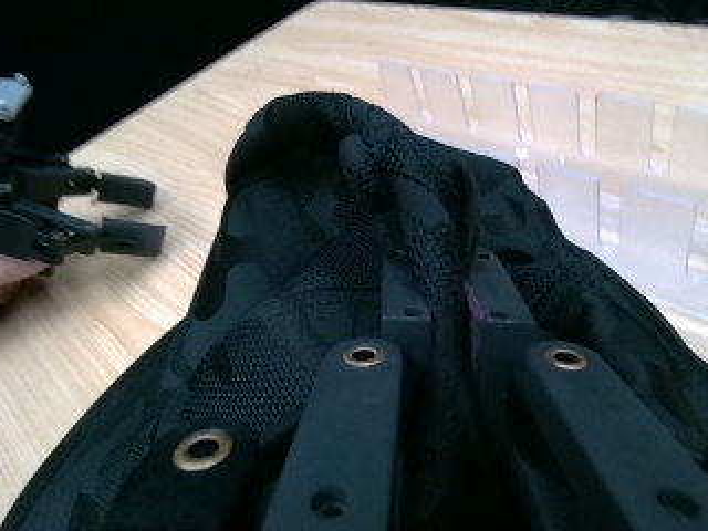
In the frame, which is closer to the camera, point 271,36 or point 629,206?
point 629,206

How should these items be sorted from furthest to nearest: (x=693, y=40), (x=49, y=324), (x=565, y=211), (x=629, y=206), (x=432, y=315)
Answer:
(x=693, y=40), (x=49, y=324), (x=565, y=211), (x=629, y=206), (x=432, y=315)

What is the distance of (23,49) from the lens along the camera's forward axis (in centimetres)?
86.5

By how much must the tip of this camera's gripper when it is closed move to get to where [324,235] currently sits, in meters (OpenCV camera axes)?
(-0.026, -0.014, 0.007)

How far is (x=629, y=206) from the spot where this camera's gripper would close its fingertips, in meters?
0.13

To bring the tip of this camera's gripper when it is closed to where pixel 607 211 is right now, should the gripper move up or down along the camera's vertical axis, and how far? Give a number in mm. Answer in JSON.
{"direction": "up", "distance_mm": 30}

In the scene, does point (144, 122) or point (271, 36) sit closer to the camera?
point (144, 122)

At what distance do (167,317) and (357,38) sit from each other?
1.256 ft

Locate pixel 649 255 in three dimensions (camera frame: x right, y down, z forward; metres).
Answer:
(0.132, -0.004, 0.202)

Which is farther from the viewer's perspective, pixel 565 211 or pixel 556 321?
pixel 565 211

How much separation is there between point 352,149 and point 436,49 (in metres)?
0.42

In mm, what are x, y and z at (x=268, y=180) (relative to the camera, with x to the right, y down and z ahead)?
(-24, -25, 141)

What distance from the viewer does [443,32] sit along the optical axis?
49.2 centimetres

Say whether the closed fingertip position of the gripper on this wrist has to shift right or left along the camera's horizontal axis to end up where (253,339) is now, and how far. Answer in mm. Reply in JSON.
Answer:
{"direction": "left", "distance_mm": 38}

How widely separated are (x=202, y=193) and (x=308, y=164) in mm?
288

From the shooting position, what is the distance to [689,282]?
197 mm

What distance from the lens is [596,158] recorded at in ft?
0.86

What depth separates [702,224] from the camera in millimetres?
175

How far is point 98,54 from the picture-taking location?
94.3 cm

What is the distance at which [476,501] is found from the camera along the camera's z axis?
75 mm

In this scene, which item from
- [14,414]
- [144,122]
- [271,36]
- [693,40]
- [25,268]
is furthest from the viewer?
[271,36]

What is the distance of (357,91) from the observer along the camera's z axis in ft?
1.49

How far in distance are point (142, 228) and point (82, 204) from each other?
0.12m

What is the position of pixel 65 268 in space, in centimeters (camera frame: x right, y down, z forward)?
(-21.5, 0.2, 38.0)

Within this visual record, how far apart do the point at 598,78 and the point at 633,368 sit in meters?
0.35

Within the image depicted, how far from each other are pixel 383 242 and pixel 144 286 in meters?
0.28

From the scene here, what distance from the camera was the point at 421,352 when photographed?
8.0 centimetres
